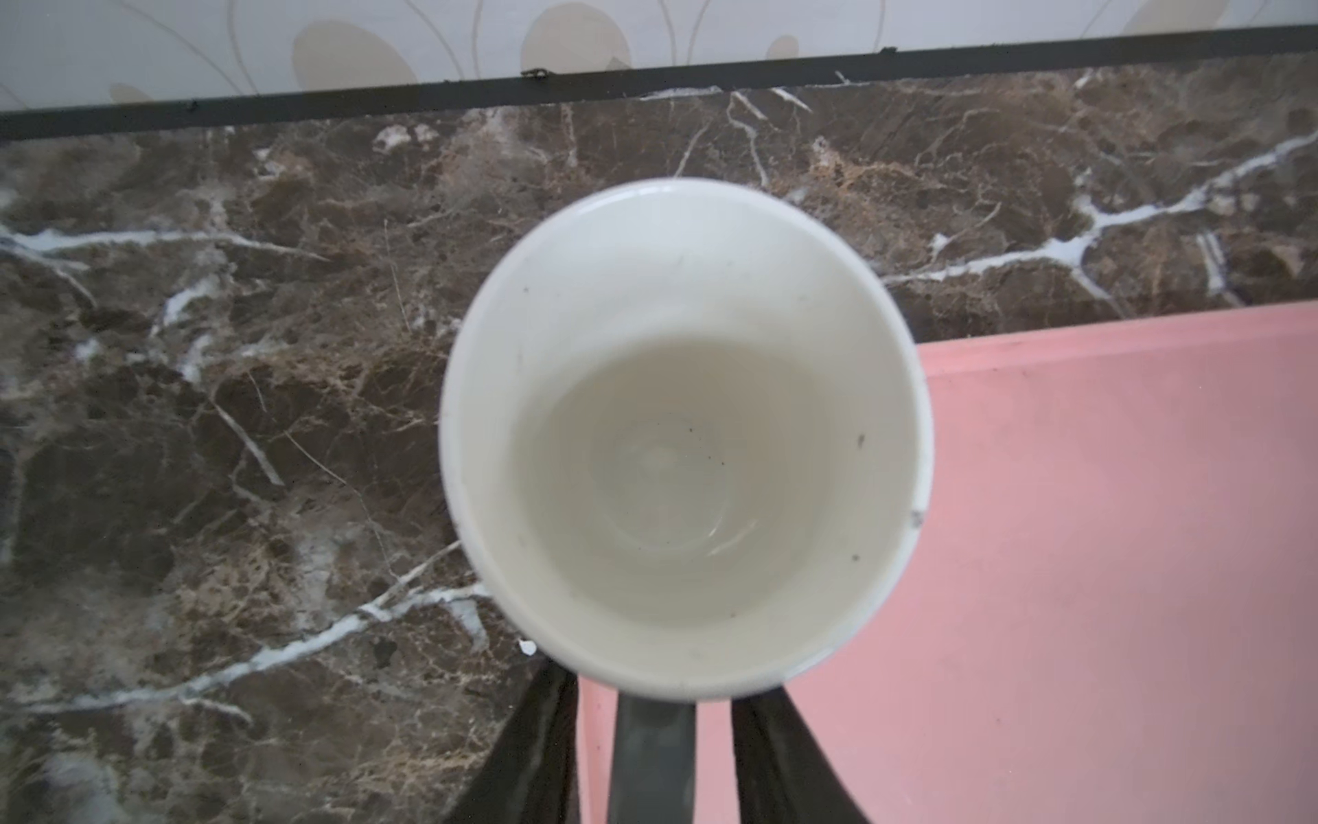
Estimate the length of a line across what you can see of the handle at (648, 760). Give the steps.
Actual size ≈ 1.4 cm
Opposite edges: (612, 758), (695, 764)
Size in pixels = √((695 − 612)² + (764 − 758)²) = 83 px
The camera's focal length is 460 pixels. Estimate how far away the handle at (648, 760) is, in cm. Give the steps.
Distance = focal length × actual size ÷ size in pixels = 460 × 1.4 ÷ 83 = 7.8 cm
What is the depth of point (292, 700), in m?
0.157
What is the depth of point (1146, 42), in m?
0.249
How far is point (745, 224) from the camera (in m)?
0.085
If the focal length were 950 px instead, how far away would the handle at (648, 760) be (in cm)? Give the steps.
Distance = focal length × actual size ÷ size in pixels = 950 × 1.4 ÷ 83 = 16.0 cm
